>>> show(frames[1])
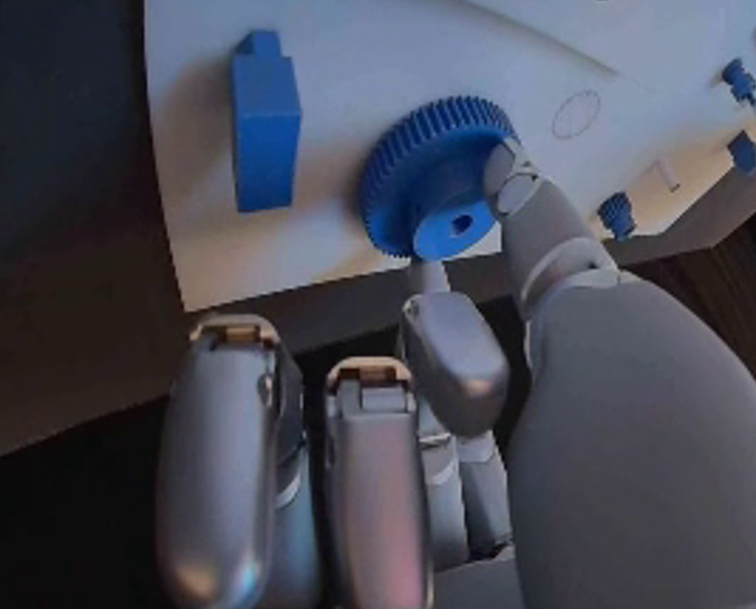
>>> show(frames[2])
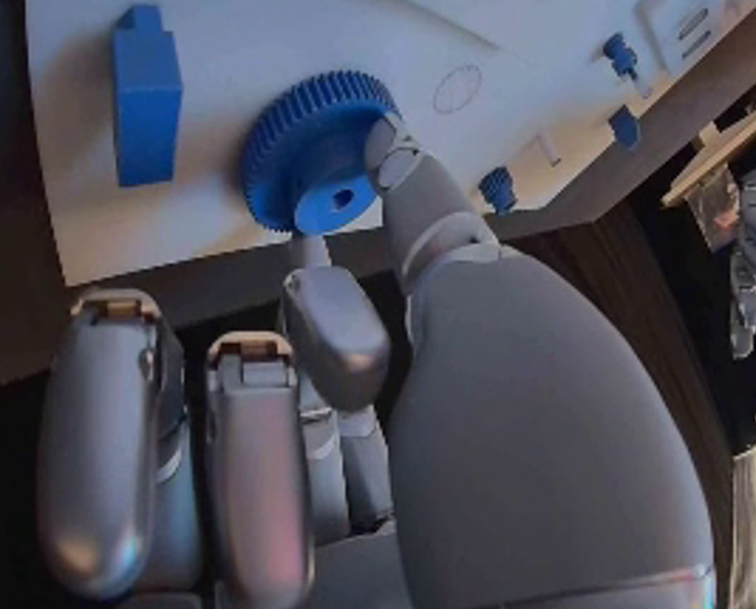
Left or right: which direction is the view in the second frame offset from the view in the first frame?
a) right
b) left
a)
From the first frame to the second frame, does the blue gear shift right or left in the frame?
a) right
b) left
b)
